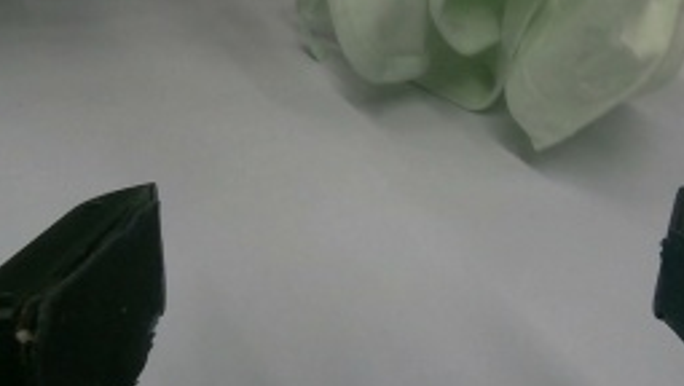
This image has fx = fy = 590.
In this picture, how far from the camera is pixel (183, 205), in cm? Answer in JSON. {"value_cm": 20.2}
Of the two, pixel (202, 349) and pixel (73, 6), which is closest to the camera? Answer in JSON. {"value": "pixel (202, 349)"}
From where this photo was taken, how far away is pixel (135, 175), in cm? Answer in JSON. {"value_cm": 21.1}
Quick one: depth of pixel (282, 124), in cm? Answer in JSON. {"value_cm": 24.1}
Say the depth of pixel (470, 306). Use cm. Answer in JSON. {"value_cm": 18.1}
